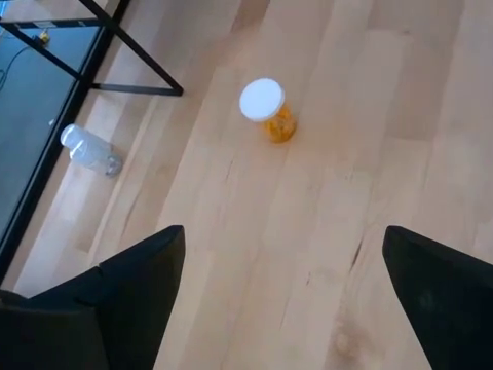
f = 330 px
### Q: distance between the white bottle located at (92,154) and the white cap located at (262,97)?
About 0.250m

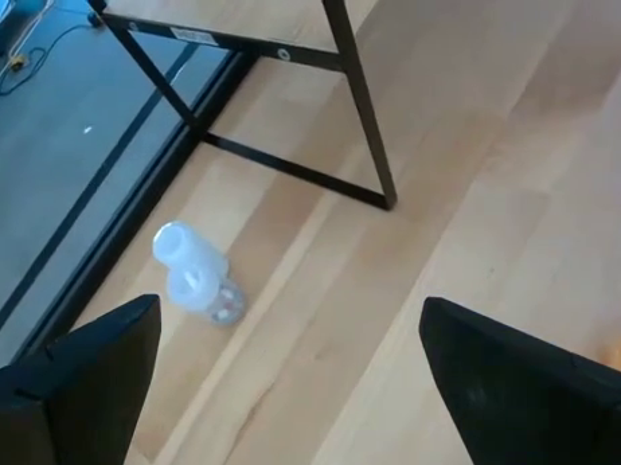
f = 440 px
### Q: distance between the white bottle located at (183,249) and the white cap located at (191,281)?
About 0.026m

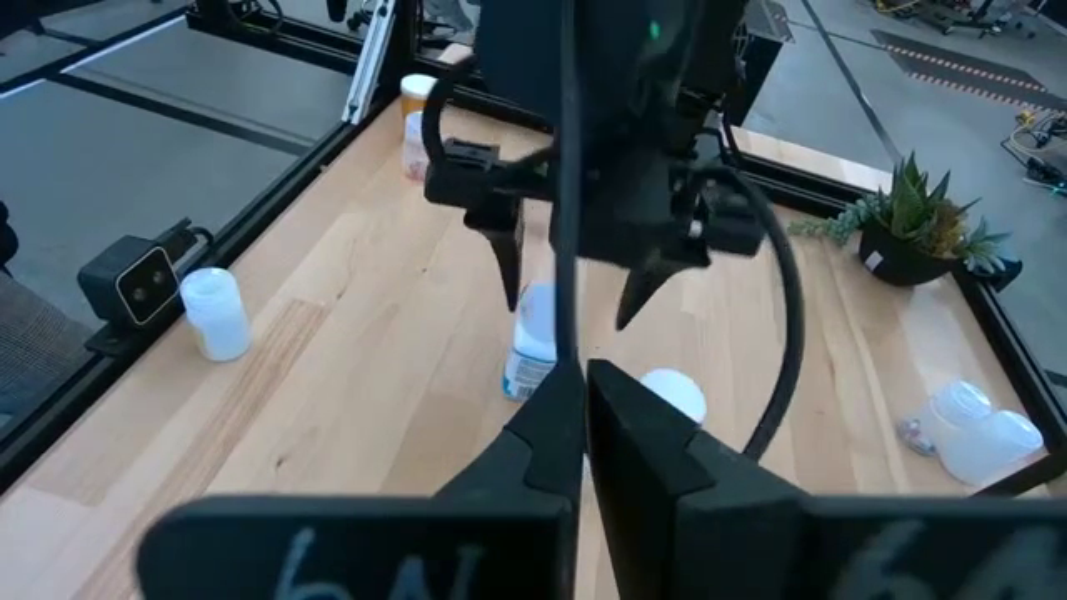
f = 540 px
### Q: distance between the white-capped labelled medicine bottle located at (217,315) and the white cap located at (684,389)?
About 0.308m

